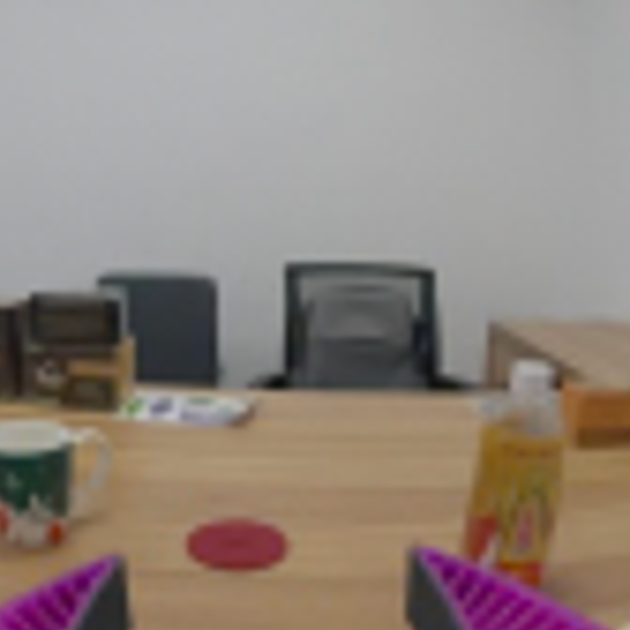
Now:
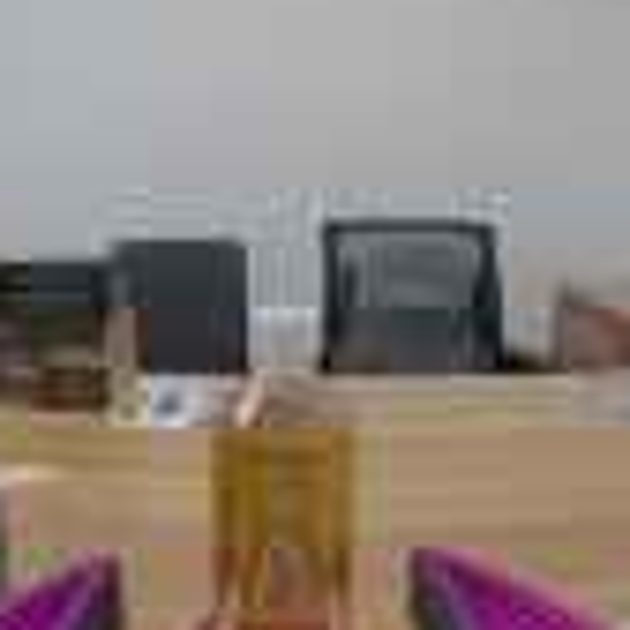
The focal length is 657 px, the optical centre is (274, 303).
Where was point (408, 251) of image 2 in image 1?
[358, 290]
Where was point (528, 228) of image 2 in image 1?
[472, 271]
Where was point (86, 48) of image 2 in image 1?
[81, 98]
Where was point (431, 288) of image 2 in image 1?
[376, 322]
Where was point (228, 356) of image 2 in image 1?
[200, 377]
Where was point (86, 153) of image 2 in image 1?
[78, 193]
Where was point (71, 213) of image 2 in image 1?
[63, 246]
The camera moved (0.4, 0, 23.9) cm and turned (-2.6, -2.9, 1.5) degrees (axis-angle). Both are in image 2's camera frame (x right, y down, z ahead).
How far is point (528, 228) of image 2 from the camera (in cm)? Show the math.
Match in image 1: (472, 271)
Lens distortion: too large to triangulate
Depth by eye ≈ 176.2 cm
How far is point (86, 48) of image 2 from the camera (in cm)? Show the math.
Match in image 1: (81, 98)
Lens distortion: too large to triangulate
Depth by eye ≈ 172.2 cm
